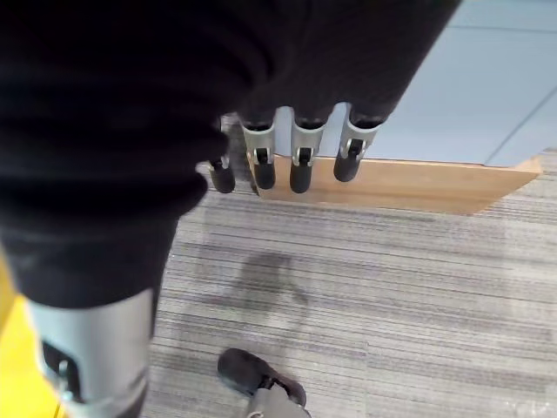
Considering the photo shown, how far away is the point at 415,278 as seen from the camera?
609 millimetres

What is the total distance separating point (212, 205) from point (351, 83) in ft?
2.066

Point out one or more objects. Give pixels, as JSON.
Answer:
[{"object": "floor", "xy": [365, 286]}]

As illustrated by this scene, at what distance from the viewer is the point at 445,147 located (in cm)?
44.0

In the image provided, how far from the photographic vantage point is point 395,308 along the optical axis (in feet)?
1.943

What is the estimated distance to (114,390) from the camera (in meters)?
0.129

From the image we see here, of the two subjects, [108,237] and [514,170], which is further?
[514,170]

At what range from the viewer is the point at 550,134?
0.375m

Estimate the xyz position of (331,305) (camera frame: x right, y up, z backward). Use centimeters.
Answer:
(14.3, -18.1, -60.1)

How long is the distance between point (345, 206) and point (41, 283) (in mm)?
654

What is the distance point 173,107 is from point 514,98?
16.91 inches

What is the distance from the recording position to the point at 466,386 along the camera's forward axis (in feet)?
1.761

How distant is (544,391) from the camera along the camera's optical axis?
520 mm

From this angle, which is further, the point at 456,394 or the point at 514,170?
the point at 456,394

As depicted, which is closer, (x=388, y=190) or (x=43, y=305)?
(x=43, y=305)

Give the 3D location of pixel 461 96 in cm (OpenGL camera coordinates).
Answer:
(23.9, 15.4, -33.4)

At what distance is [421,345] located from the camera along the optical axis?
0.567 meters

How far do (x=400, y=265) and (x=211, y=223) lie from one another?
0.451m
